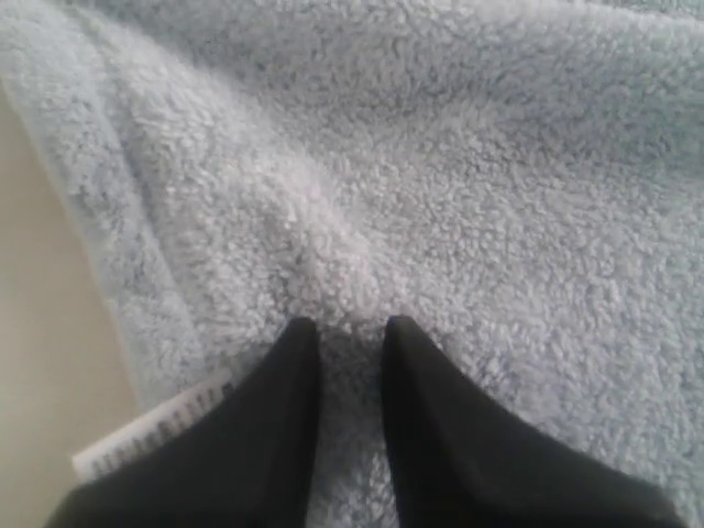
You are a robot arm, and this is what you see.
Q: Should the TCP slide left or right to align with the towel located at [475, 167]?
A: For the towel located at [475, 167], it's right.
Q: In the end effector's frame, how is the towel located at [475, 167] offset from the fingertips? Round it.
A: Move 3 centimetres right, 4 centimetres up and 4 centimetres forward.
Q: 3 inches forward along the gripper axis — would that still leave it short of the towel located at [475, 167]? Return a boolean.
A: false
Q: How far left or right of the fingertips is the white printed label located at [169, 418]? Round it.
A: It comes to 4 centimetres left.
